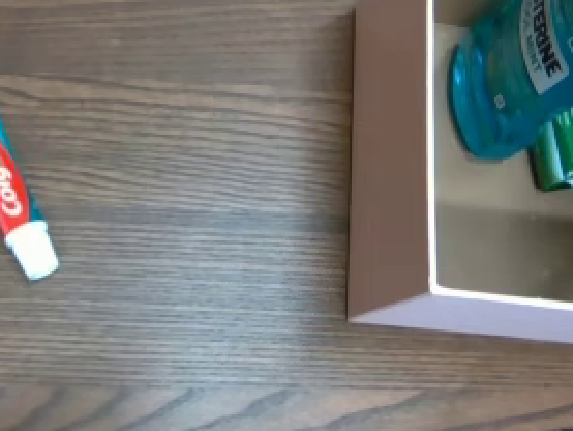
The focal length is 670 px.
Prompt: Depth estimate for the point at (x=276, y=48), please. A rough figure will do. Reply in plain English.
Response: The image puts the point at (x=276, y=48) at a depth of 38 centimetres.

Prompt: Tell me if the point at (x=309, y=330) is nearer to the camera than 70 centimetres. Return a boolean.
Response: true

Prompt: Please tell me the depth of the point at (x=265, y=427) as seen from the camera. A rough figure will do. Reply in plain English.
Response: Measured from the camera, the point at (x=265, y=427) is 33 centimetres away.

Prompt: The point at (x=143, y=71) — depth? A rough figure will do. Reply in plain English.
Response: By my estimate, the point at (x=143, y=71) is 36 centimetres from the camera.

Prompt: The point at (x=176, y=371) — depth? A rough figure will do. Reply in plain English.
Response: The image puts the point at (x=176, y=371) at a depth of 33 centimetres.

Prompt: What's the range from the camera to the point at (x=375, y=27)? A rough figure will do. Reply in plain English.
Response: The distance from the camera to the point at (x=375, y=27) is 35 centimetres.

